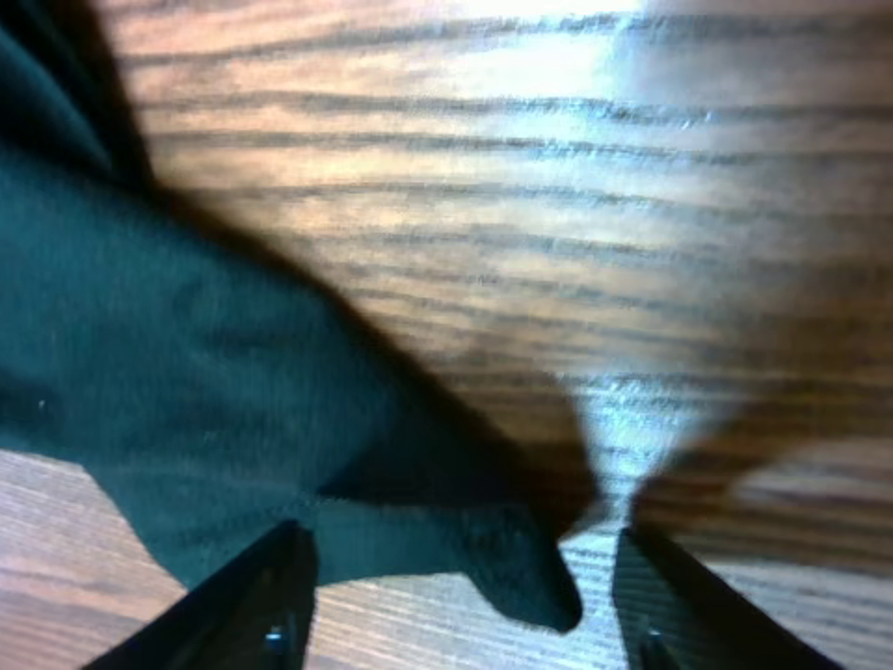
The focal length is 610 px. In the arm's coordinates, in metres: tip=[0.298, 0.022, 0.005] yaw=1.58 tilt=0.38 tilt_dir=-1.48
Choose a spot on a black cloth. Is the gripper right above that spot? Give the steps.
Black cloth: at (103, 343)
Going straight down, the gripper lands at: (484, 511)
Error right in the picture ≈ -0.083 m
Error up in the picture ≈ 0.017 m
Picture right, in the arm's axes = (cos(yaw), sin(yaw)) = (cos(1.58), sin(1.58)) = (-0.009, 1.000)
Picture up, in the arm's axes = (-sin(yaw), cos(yaw)) = (-1.000, -0.009)
Move = error right * picture right + error up * picture up = -0.083 * (-0.009, 1.000) + 0.017 * (-1.000, -0.009) = (-0.016, -0.083) m
Goal = tip + move = (0.298, 0.022) + (-0.016, -0.083) = (0.282, -0.061) m
Distance to move = sqrt((-0.016)^2 + (-0.083)^2) = 0.085 m
Lined up (within 0.02 m)? 0.085 >= 0.02, so no
